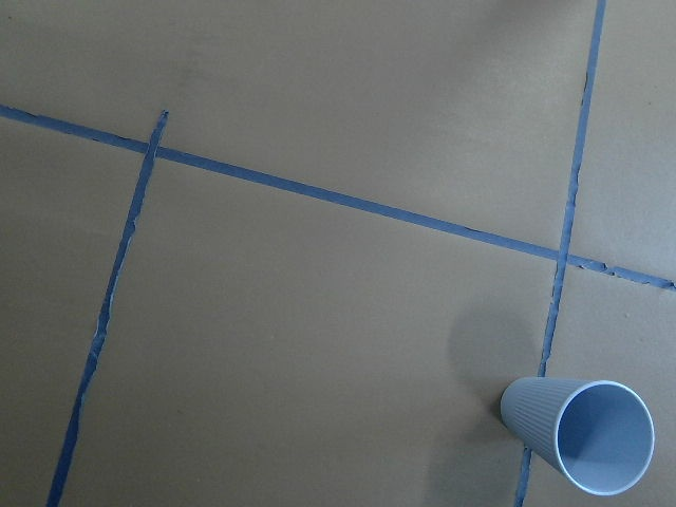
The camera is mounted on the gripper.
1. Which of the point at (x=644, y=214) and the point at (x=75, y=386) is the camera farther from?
the point at (x=644, y=214)
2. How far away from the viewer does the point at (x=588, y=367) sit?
0.480m
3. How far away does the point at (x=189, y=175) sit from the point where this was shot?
0.433m
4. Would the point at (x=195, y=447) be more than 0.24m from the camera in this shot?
yep
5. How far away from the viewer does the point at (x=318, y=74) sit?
0.461m
